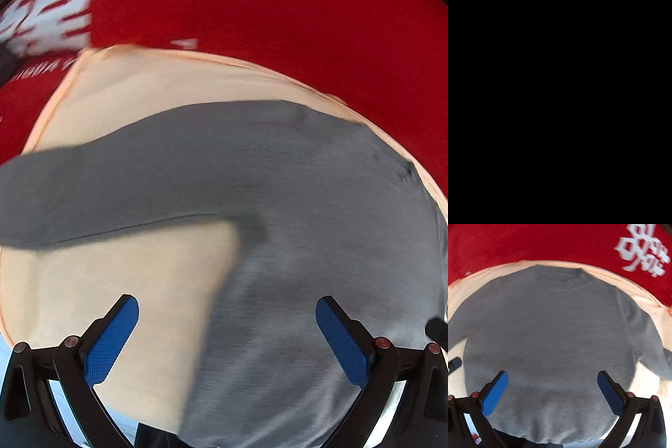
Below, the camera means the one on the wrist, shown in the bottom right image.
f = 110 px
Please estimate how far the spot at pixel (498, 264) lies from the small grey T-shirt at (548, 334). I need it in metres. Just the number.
0.302
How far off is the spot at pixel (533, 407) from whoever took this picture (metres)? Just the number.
0.176
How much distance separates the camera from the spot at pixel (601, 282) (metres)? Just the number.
0.248
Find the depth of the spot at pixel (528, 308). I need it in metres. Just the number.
0.222
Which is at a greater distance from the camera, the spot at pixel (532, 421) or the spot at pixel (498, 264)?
spot at pixel (498, 264)
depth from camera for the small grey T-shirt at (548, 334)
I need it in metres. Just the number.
0.206
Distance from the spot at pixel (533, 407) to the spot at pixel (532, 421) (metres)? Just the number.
0.042
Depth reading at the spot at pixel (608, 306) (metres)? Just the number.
0.231
